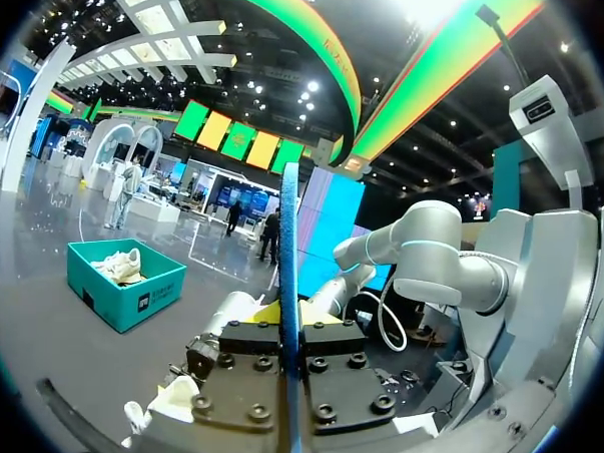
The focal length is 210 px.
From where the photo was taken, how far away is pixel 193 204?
6356 millimetres

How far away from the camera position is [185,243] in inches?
162.90

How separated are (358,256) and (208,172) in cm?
690.9

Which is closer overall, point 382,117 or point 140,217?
point 382,117

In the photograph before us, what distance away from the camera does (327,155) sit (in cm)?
652.9

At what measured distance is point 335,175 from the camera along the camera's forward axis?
2.332 m

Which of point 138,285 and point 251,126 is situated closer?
point 138,285

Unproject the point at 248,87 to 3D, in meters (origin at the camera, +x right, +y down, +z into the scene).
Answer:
(-1.514, -3.960, 4.988)

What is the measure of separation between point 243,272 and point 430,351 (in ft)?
11.674

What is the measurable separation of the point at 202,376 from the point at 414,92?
413.7 cm

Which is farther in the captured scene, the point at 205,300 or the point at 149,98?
the point at 149,98

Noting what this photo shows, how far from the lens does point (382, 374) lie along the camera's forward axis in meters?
1.678

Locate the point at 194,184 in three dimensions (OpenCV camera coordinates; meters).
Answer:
(-3.560, -1.377, 6.325)

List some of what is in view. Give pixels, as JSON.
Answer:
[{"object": "insole", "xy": [288, 246]}]

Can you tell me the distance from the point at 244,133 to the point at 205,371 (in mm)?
6993

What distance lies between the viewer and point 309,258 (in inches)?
92.08

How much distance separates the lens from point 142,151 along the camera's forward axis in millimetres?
4685

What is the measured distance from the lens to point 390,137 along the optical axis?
4358mm
